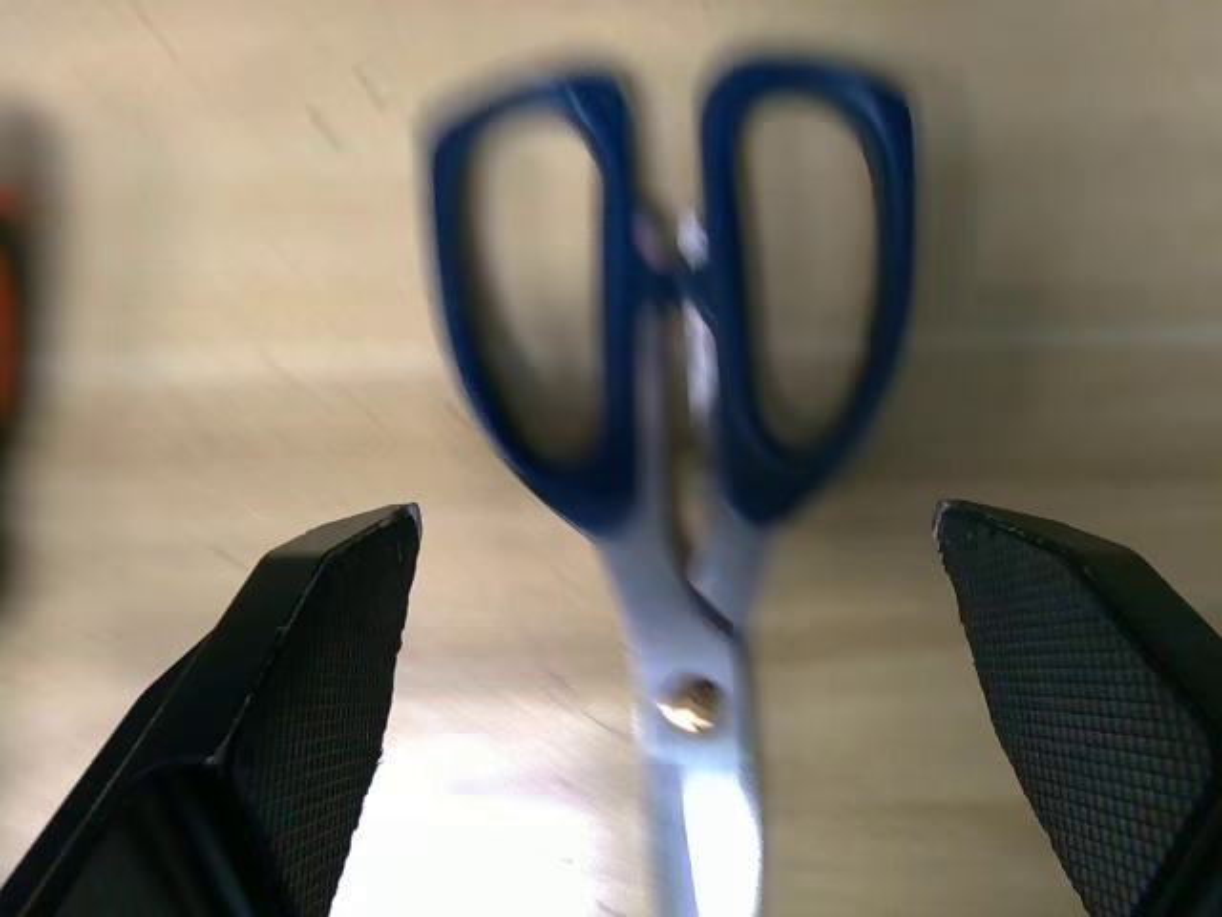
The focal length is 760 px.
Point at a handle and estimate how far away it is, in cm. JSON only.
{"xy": [770, 476], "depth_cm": 13.1}
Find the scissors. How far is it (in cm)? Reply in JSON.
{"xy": [684, 616], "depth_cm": 13.3}
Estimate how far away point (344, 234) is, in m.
0.142
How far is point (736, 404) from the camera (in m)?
0.132
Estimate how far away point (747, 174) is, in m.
0.137
